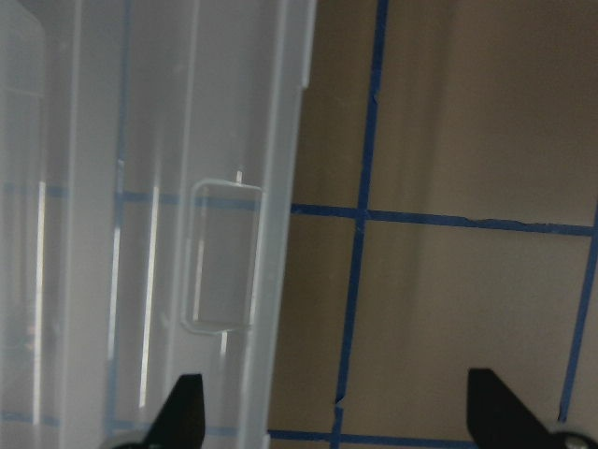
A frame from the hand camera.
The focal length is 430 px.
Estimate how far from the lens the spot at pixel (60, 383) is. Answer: approximately 0.447 m
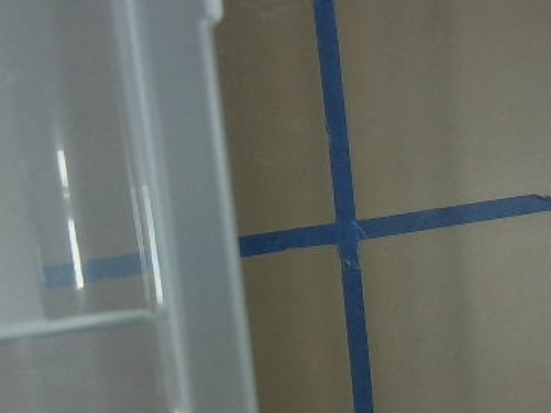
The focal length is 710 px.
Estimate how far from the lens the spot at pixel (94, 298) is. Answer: approximately 0.324 m
